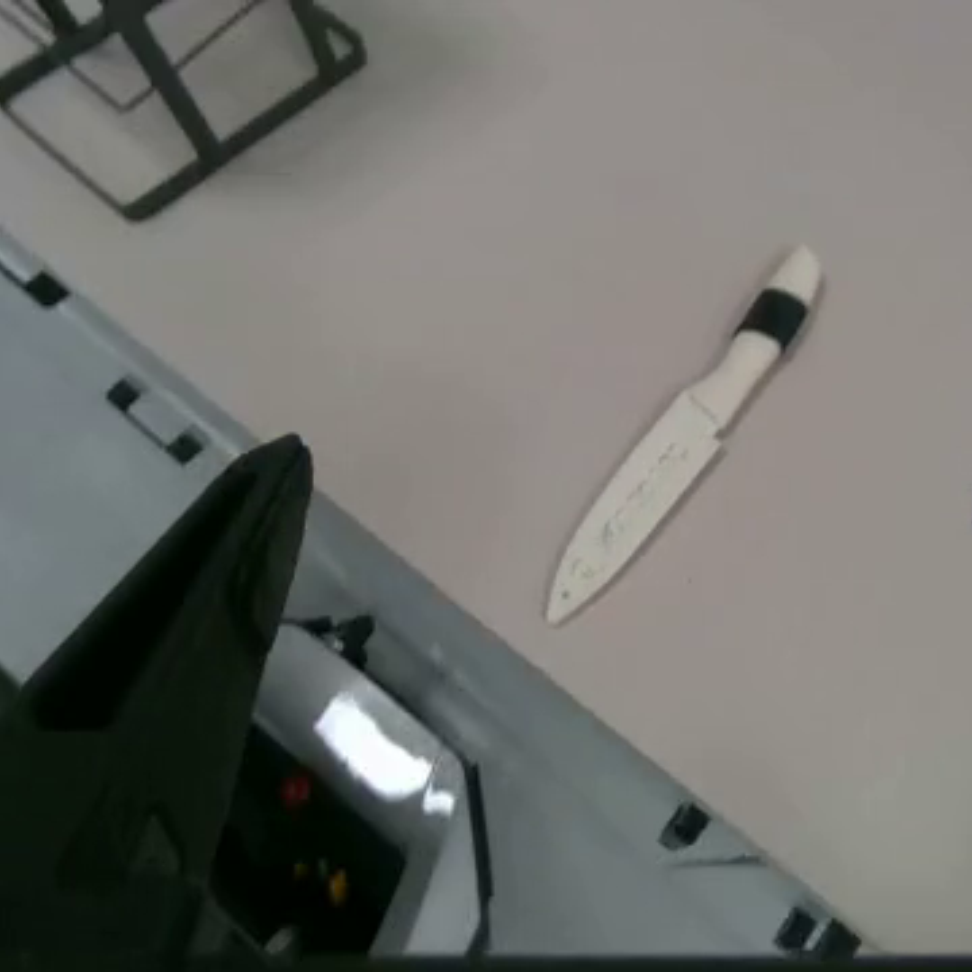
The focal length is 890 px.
Depth of the knife from the viewer?
13.1 inches
Before the grasp: does the knife fit within a 2 inches grip aperture?
yes
How long would the knife be if I held it up to a ruler?
7.0 inches
